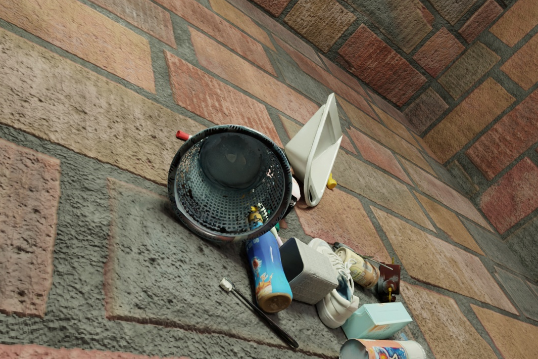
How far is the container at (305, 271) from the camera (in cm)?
93.4
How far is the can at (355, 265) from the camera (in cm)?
113.8
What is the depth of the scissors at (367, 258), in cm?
116.2
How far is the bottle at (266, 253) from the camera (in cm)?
90.1
